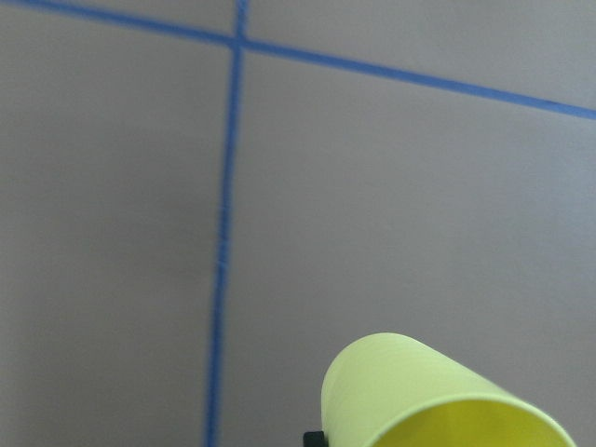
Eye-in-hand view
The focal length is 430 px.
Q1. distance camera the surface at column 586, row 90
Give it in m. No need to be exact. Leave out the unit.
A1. 0.38

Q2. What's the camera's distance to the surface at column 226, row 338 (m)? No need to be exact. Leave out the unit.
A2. 0.31

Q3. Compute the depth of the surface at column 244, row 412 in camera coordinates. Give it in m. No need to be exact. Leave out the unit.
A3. 0.31

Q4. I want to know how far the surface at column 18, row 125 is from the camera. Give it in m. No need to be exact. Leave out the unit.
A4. 0.29

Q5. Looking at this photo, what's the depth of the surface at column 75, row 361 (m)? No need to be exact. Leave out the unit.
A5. 0.29

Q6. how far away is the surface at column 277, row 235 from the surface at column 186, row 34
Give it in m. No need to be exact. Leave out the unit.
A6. 0.16

